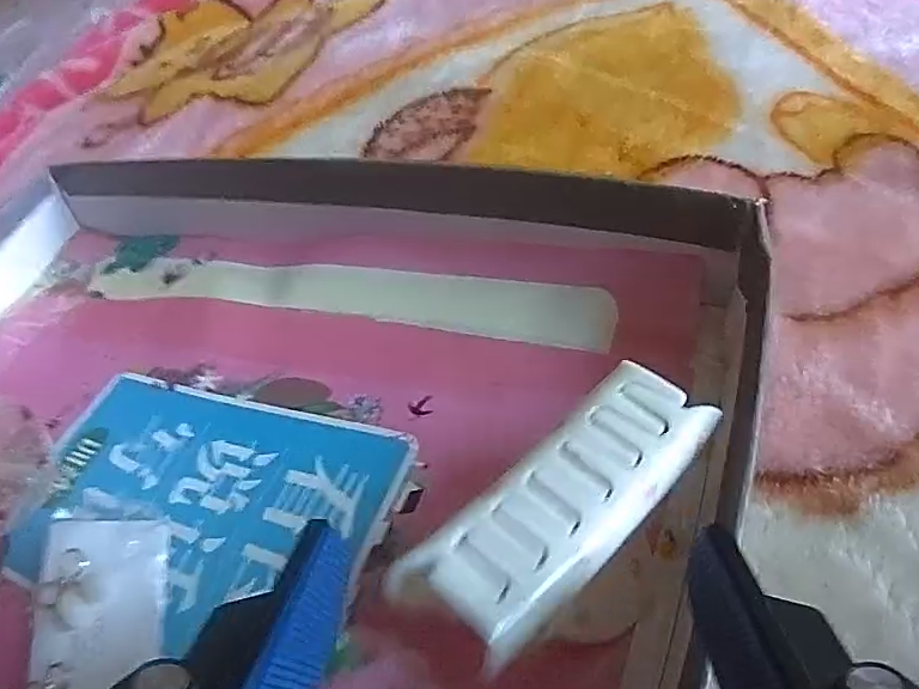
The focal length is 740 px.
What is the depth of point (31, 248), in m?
0.28
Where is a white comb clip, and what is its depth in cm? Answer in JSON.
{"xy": [533, 540], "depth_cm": 13.4}
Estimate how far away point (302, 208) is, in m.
0.25
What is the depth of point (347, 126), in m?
0.33
